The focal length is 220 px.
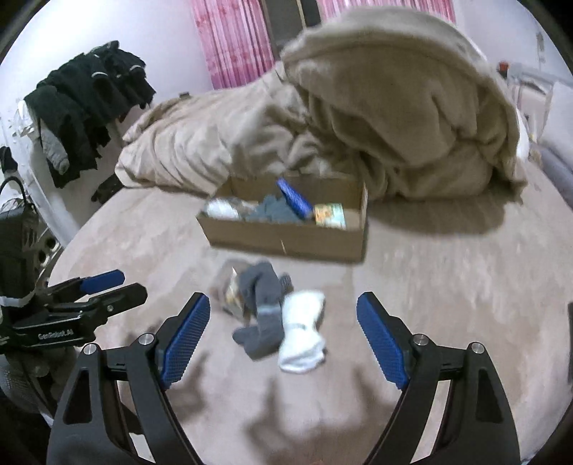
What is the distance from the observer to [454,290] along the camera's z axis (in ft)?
0.756

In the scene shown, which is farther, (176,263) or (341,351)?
(176,263)

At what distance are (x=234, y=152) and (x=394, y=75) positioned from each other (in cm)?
30.7

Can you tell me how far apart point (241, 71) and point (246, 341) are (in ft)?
9.579

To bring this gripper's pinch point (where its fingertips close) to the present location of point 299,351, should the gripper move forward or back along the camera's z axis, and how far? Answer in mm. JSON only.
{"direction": "forward", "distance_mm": 71}

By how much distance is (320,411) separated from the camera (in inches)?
6.69

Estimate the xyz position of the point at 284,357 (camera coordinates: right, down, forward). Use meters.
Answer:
(0.001, 0.127, 0.203)

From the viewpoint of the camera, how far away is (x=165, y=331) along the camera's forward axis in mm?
76

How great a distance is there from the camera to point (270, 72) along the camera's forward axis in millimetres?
501

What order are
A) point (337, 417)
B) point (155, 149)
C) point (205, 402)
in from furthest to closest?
point (155, 149) → point (205, 402) → point (337, 417)

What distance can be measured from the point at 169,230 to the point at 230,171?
0.604 feet

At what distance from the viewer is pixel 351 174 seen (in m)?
0.379

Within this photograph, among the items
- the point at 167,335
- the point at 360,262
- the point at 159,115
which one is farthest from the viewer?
the point at 159,115

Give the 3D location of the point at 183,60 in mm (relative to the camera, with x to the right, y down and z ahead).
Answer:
(-1201, -2094, 1835)

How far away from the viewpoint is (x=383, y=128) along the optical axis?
0.258 metres

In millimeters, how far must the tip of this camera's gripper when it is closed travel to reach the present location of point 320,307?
128

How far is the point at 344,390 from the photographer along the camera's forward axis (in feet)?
0.599

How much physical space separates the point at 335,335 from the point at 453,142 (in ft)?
1.215

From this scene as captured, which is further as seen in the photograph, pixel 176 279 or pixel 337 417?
pixel 176 279

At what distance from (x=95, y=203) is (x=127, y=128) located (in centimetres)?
68.6

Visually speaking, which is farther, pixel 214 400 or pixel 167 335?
pixel 214 400

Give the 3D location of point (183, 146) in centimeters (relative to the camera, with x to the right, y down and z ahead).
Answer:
(-24.7, -21.8, 47.6)

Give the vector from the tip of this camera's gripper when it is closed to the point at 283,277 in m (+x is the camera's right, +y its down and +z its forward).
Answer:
(-0.001, 0.017, 0.143)

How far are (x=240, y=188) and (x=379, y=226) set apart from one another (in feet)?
0.873

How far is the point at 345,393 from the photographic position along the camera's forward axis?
17.9 cm

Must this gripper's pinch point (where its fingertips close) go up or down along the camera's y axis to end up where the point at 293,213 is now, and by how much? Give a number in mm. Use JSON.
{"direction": "up", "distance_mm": 70}

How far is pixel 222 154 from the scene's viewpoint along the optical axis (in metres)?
0.420
